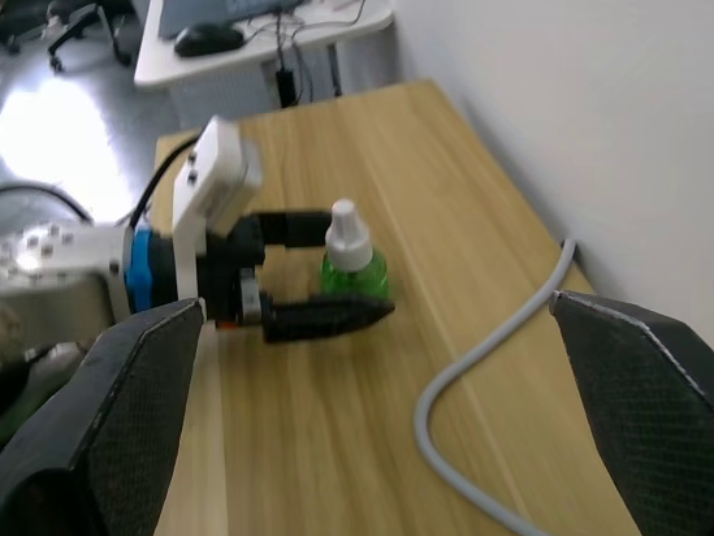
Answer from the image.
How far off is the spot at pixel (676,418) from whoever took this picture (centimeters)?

7.0

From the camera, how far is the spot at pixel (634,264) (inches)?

11.6

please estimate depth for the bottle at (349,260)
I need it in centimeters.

30.1

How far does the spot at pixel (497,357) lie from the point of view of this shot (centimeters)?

29.4

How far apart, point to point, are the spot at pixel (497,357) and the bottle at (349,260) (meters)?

0.101

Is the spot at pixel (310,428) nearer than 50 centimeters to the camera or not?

Yes.

